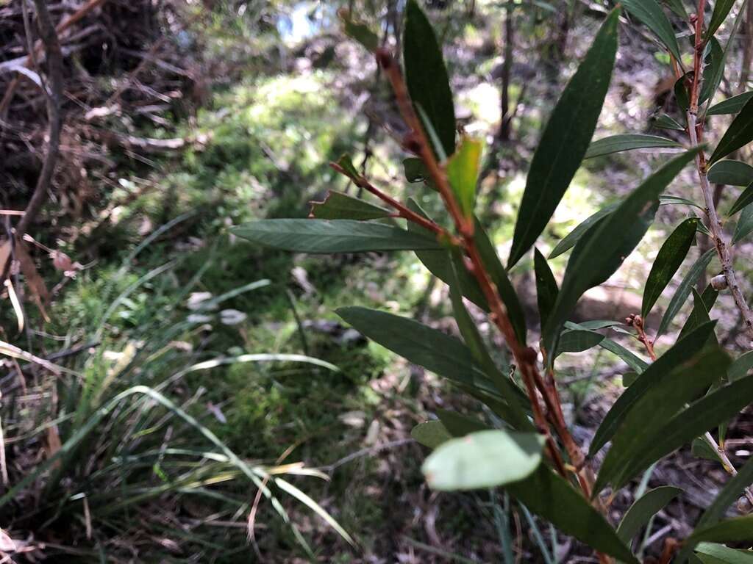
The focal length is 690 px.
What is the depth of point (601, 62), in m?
0.217
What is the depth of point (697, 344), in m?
0.228
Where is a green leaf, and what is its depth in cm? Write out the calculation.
Pixel: (566, 139)
Edges: (509, 265), (618, 8)
Size in pixels = √((618 − 509)² + (265 − 8)²) = 279 px
Real size ≈ 9.0 cm
Distance = focal length × real size ÷ size in pixels = 690 × 9.0 ÷ 279 = 22.3 cm
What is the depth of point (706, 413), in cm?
20.4
